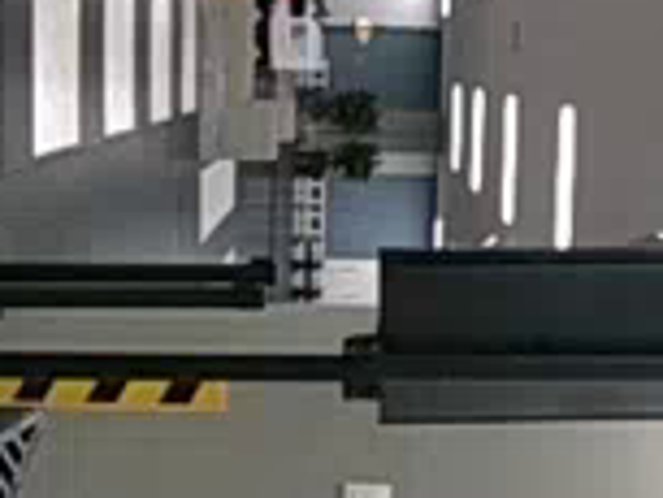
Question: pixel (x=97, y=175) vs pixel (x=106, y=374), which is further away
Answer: pixel (x=97, y=175)

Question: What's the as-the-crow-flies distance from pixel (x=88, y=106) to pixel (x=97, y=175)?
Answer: 1.2 ft

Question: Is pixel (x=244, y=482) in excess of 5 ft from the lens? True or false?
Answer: true

